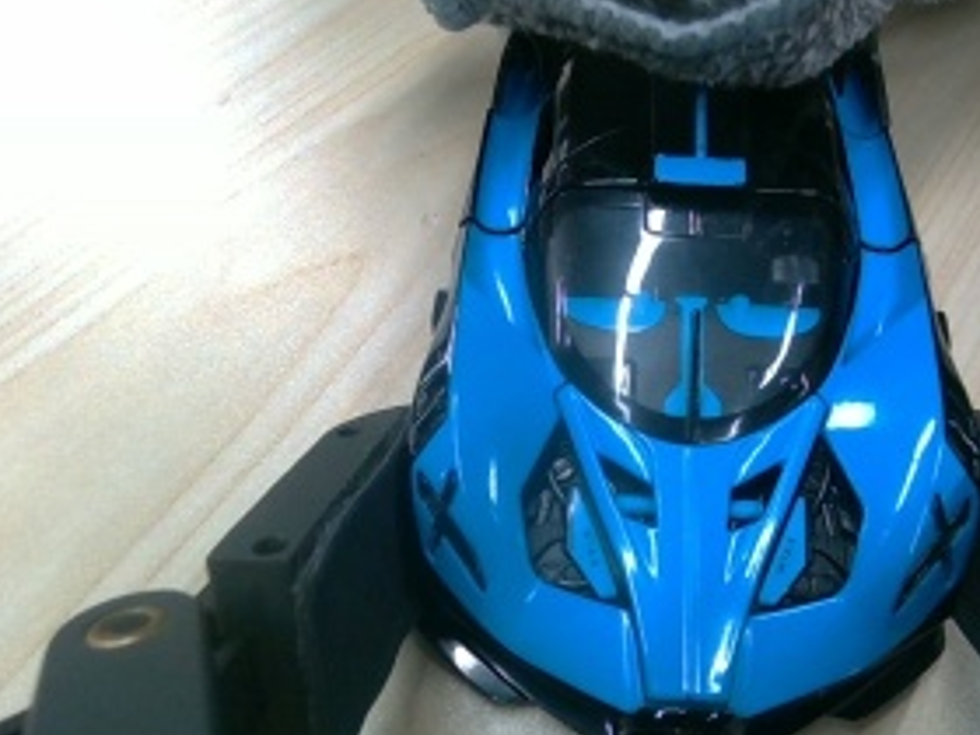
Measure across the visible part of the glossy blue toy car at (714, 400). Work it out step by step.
Physical span ≈ 6.1 cm
Edges: (419, 394), (968, 406)
Span in the image = √((968 − 419)² + (406 − 394)²) = 549 px
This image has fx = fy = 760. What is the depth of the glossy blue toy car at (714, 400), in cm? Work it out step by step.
Depth = focal length × physical span / span in the image = 760 × 6.1 / 549 = 8.4 cm
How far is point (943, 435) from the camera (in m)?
0.081
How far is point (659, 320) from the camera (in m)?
0.086
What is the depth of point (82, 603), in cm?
10.1
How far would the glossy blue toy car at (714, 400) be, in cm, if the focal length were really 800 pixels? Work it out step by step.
Depth = focal length × physical span / span in the image = 800 × 6.1 / 549 = 8.9 cm
